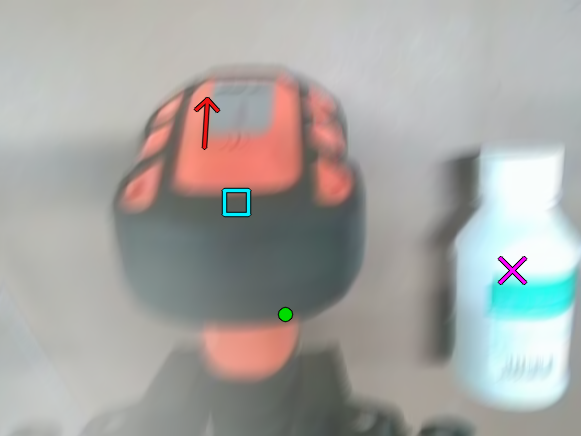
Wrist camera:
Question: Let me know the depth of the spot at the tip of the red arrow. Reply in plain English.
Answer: It's roughly 124 mm from the lens.

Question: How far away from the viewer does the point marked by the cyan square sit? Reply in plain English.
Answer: I'd estimate 87 mm.

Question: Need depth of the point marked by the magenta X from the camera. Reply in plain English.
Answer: Somewhere near 159 mm.

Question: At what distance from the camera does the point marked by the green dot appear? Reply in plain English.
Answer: 89 mm or so.

